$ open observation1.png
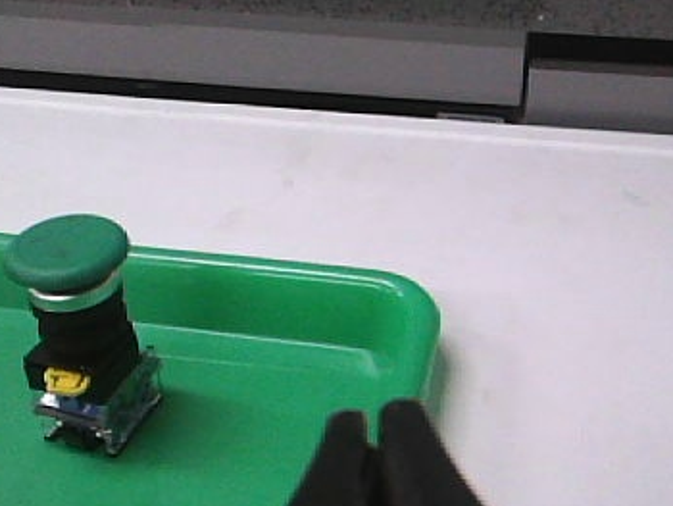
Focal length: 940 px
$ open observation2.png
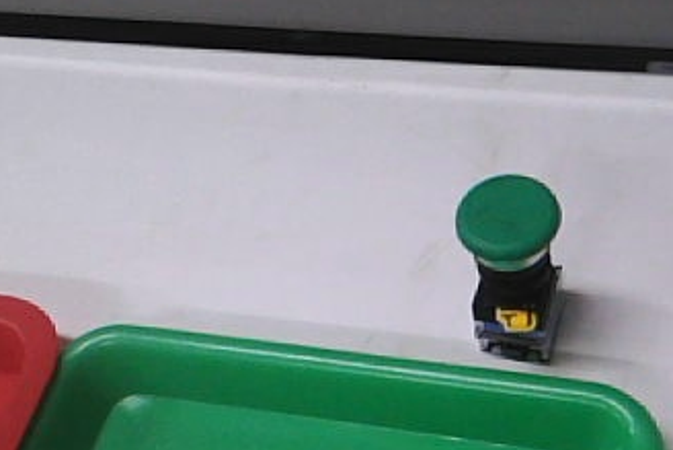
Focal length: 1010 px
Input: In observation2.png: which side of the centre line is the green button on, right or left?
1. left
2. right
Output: 2
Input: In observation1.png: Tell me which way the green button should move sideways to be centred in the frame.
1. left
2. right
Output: 2
